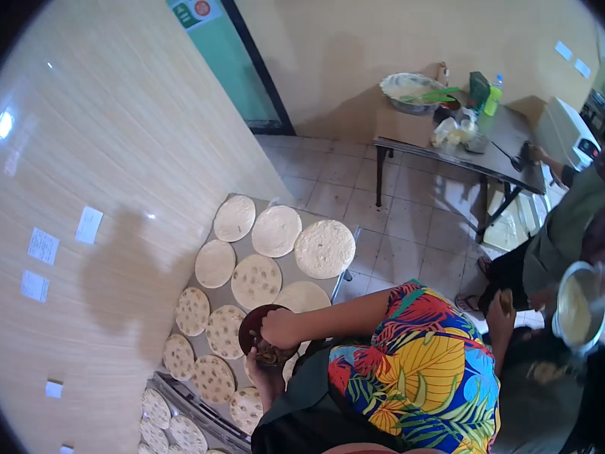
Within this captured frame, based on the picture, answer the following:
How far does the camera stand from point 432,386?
11.3cm

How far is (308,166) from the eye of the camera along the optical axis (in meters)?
1.870

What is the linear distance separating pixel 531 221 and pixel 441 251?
77.2 centimetres

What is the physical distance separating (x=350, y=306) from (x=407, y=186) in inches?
54.28

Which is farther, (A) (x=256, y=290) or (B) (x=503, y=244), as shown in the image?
(B) (x=503, y=244)

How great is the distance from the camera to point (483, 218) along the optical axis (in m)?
1.210

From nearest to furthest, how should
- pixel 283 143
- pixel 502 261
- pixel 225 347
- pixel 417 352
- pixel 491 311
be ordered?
pixel 417 352 < pixel 491 311 < pixel 225 347 < pixel 502 261 < pixel 283 143

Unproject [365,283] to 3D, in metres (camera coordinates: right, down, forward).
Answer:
(0.386, 0.350, 1.368)

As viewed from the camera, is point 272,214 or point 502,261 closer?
point 272,214

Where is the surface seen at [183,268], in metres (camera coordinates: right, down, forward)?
(-0.519, 0.173, 0.902)

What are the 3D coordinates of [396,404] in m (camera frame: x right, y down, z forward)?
(0.063, 0.121, 0.114)

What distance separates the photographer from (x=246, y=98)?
6.080 ft

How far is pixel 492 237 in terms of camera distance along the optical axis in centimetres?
116.1

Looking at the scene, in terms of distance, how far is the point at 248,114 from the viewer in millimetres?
2049

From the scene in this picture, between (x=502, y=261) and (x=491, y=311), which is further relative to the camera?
(x=502, y=261)

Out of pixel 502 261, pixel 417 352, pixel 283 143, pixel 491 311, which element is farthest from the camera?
pixel 283 143

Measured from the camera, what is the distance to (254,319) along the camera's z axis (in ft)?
1.642

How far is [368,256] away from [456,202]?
0.760 m

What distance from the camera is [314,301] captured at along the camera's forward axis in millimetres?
716

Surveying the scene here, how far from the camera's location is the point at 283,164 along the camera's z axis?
6.422 ft

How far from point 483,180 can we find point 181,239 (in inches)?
74.27

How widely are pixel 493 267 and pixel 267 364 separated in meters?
1.453

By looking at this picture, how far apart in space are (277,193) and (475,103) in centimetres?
122.8
